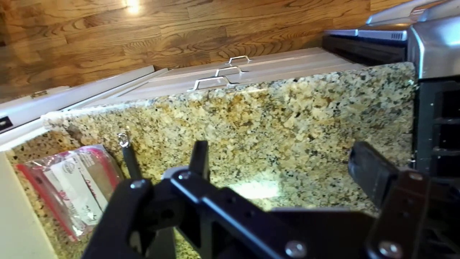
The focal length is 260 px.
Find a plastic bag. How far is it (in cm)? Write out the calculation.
Position in the image: (73, 187)
Edges: (46, 204), (111, 156)
Span in pixels = √((111 - 46)² + (204 - 156)²) = 81 px
Actual span ≈ 16.4 cm
Depth = focal length · actual span / span in pixels = 260 · 16.4 / 81 = 52.6 cm
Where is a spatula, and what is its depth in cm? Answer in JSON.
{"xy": [131, 162], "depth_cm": 58.6}
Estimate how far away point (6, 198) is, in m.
0.510
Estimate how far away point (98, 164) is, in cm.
56.6
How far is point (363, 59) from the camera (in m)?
0.730
